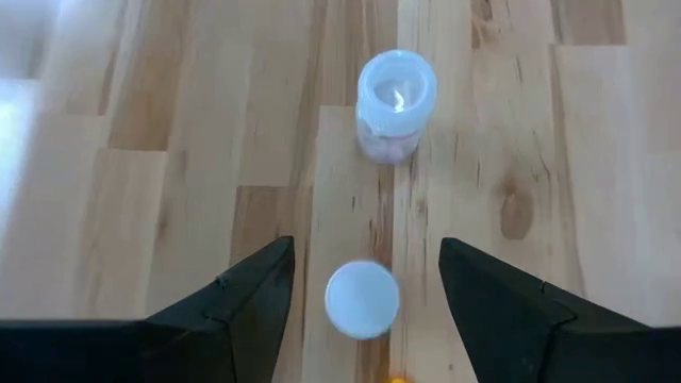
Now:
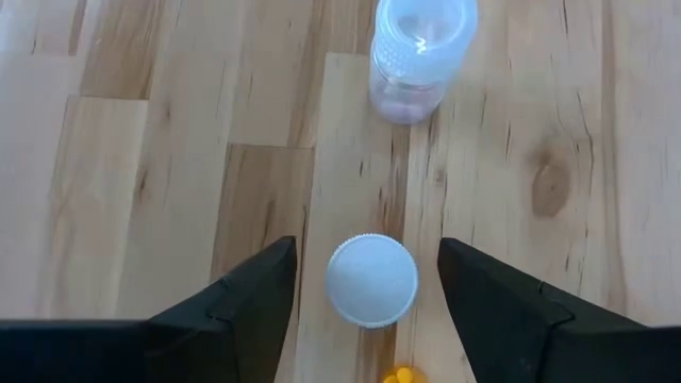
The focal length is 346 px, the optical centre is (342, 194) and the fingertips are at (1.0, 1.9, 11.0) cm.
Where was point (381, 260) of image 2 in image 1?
[370, 282]
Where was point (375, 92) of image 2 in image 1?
[362, 139]
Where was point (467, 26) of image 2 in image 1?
[429, 92]
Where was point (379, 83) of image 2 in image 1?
[365, 133]
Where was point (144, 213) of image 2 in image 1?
[165, 248]
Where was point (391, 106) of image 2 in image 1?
[376, 150]
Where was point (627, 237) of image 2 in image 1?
[585, 254]
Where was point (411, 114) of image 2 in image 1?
[393, 156]
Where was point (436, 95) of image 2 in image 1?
[414, 140]
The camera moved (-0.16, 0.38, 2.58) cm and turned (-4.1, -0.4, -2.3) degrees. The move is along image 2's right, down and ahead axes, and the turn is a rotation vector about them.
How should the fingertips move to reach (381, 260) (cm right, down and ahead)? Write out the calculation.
Same point in image 1: (370, 282)
Lens distortion: small
Without the rotation = (370, 282) rotated by (4.1, 0.4, 2.3) degrees = (369, 257)
Shift in x = 369 - 381 = -12 px
Pixels from centre = 369 - 342 = 27 px
Depth = (focal length × move right - pixels from centre × move ahead) / shift = (346 × (-0.16) - 27 × 2.58) / (-12) = (-55.36 - 69.66) / (-12) = -125.02 / (-12) = 10.4 cm
Right of the camera = (x - centre x) × depth / focal length = (381 - 342) × 10.4 / 346 = 1.2 cm
Down from the camera = (y - centre y) × depth / focal length = (260 - 194) × 10.4 / 346 = 2.0 cm
Offset = (right, down, depth) - fingertips = (1.2, 2.0, 10.4) - (1.0, 1.9, 11.0) = (0.2, 0.1, -0.6) cm
Would the fingertips close on that exact spot? yes
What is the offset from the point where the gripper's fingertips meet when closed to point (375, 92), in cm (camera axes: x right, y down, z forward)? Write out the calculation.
Same point in image 1: (362, 139)
Lens distortion: small
Without the rotation = (362, 139) rotated by (4.1, 0.4, 2.3) degrees = (367, 114)
Shift in y = 114 - 92 = 22 px
Pixels from centre = 114 - 194 = -80 px
Depth = (focal length × move down - pixels from centre × move ahead) / shift = (346 × 0.38 - (-80) × 2.58) / 22 = (131.48 - (-206.4)) / 22 = 337.88 / 22 = 15.4 cm
Right of the camera = (x - centre x) × depth / focal length = (375 - 342) × 15.4 / 346 = 1.5 cm
Down from the camera = (y - centre y) × depth / focal length = (92 - 194) × 15.4 / 346 = -4.5 cm
Offset = (right, down, depth) - fingertips = (1.5, -4.5, 15.4) - (1.0, 1.9, 11.0) = (0.5, -6.4, 4.4) cm
Would the fingertips close on that exact spot? no
